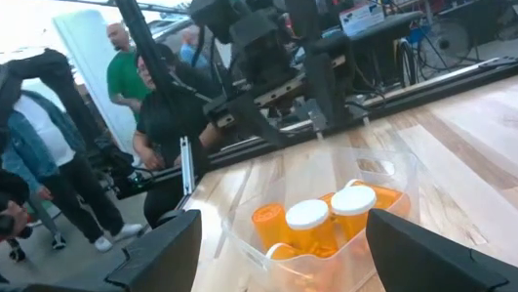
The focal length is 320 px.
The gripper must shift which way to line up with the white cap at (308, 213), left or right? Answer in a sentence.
For the white cap at (308, 213), it's right.
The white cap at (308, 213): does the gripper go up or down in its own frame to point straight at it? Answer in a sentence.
Move the gripper down.
